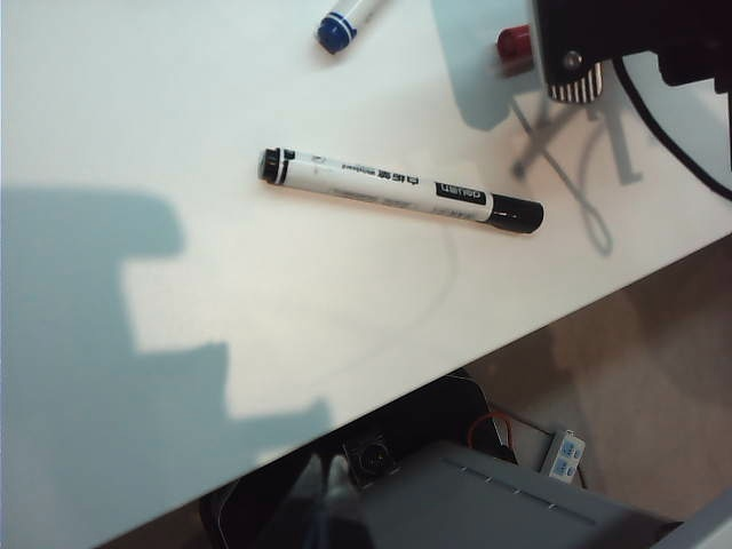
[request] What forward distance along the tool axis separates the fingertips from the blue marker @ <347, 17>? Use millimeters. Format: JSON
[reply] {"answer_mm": 196}
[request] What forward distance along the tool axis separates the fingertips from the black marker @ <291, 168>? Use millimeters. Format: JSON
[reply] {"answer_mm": 154}
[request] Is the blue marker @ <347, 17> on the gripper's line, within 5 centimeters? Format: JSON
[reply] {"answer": false}
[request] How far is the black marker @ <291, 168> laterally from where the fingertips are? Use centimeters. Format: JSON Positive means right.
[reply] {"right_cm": -2.9}
